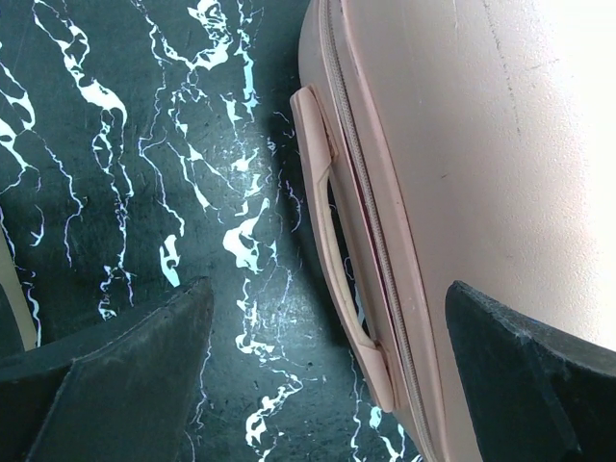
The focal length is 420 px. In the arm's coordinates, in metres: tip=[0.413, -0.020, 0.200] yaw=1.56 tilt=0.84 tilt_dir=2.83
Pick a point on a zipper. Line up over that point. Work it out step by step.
Zipper: pixel (325, 28)
Going straight down, the gripper lands at: (255, 238)
Offset right in the picture ≈ 0.020 m
Offset up in the picture ≈ 0.116 m
Picture right, in the arm's axes = (cos(yaw), sin(yaw)) = (cos(1.56), sin(1.56)) = (0.011, 1.000)
Picture up, in the arm's axes = (-sin(yaw), cos(yaw)) = (-1.000, 0.011)
Move = offset right * picture right + offset up * picture up = 0.020 * (0.011, 1.000) + 0.116 * (-1.000, 0.011) = (-0.116, 0.021) m
Goal = tip + move = (0.413, -0.020) + (-0.116, 0.021) = (0.297, 0.001) m
Length of the move = sqrt((-0.116)^2 + 0.021^2) = 0.118 m
Lined up already (within 0.02 m)? 0.118 >= 0.02, so no
